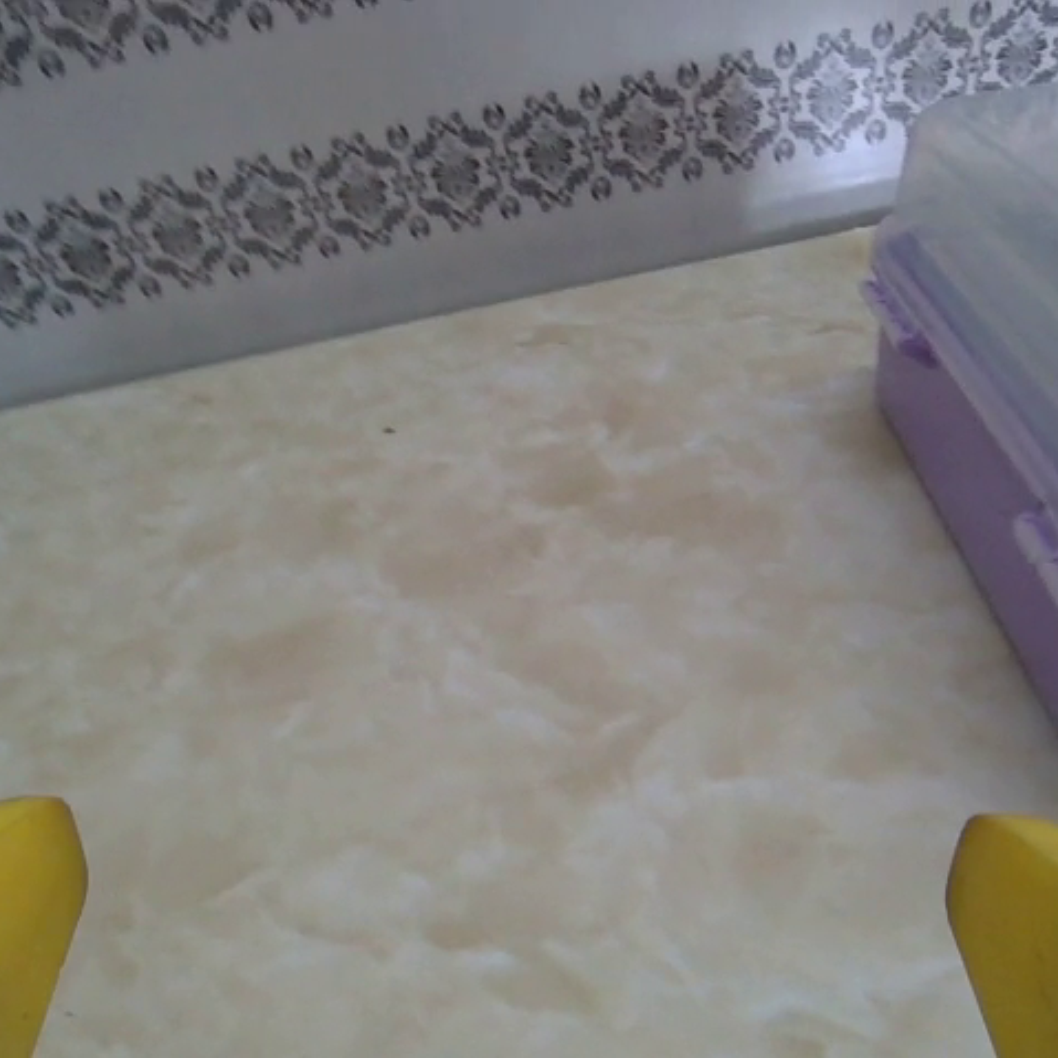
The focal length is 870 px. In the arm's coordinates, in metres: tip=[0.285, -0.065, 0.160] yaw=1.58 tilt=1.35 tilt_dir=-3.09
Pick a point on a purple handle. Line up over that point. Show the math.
Purple handle: pixel (904, 334)
Where the gripper would land: below the picture
Error right in the picture ≈ 0.130 m
Error up in the picture ≈ 0.242 m
Picture right, in the arm's axes = (cos(yaw), sin(yaw)) = (cos(1.58), sin(1.58)) = (-0.009, 1.000)
Picture up, in the arm's axes = (-sin(yaw), cos(yaw)) = (-1.000, -0.009)
Move = error right × picture right + error up × picture up = 0.130 × (-0.009, 1.000) + 0.242 × (-1.000, -0.009) = (-0.243, 0.128) m
Goal = tip + move = (0.285, -0.065) + (-0.243, 0.128) = (0.042, 0.063) m
Distance to move = √((-0.243)² + 0.128²) = 0.275 m
Lined up before moving (within 0.02 m)? 0.275 ≥ 0.02, so no
